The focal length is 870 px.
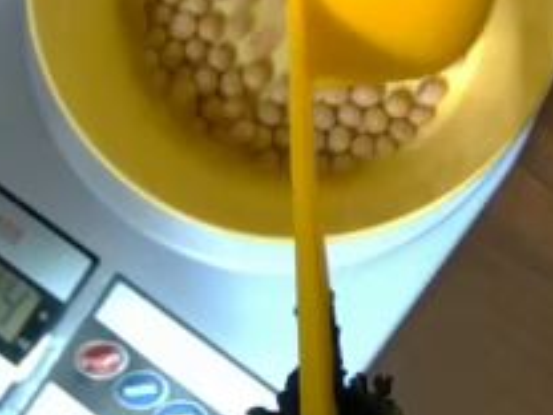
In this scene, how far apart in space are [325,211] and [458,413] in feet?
0.333

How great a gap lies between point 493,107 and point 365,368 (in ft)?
0.343

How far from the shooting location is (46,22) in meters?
0.190

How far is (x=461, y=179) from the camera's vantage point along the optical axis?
182 mm

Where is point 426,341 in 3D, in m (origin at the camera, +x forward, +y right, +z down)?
(0.266, 0.046, 0.041)

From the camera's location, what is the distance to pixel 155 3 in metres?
0.222

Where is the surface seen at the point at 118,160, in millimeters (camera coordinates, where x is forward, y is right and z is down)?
(189, -34, -10)

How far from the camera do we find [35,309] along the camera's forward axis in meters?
0.254

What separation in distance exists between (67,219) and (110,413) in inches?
2.26

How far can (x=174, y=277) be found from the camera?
0.248 meters

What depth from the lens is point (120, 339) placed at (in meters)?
0.251

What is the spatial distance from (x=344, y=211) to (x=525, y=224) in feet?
0.300

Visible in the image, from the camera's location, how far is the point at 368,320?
9.63 inches

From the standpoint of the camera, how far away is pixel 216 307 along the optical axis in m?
0.247

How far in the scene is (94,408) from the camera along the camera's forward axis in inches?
10.02

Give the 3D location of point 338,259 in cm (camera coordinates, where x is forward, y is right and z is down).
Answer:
(23.4, 1.7, 1.4)
